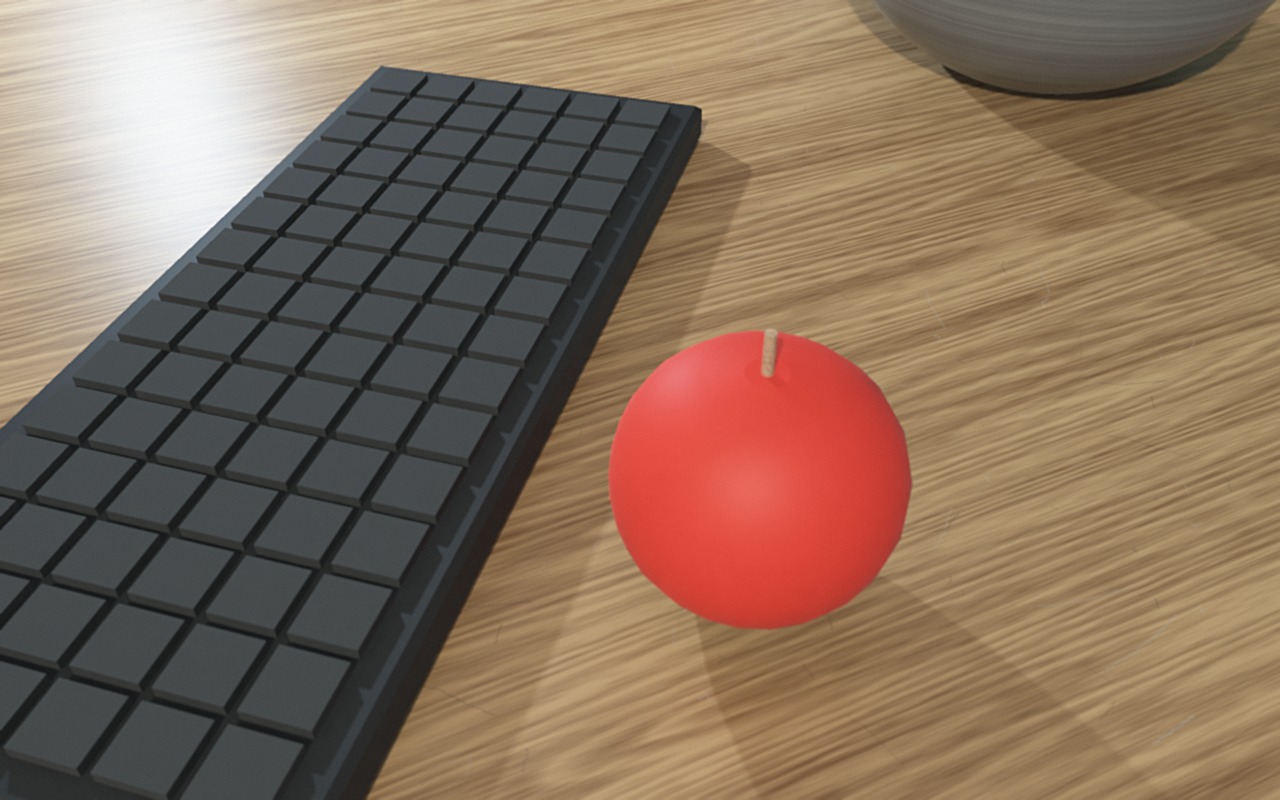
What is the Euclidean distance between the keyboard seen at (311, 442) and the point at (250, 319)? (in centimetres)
5.6 centimeters
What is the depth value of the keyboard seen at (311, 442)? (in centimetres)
26.8 centimeters
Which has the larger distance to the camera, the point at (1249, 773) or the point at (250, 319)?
the point at (250, 319)
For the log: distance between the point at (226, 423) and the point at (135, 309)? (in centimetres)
6.5 centimeters
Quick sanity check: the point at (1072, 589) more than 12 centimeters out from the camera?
yes
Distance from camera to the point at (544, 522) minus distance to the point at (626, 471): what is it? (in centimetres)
4.6 centimeters
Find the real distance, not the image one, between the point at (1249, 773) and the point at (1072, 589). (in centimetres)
5.1 centimeters
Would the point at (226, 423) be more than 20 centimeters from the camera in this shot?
yes
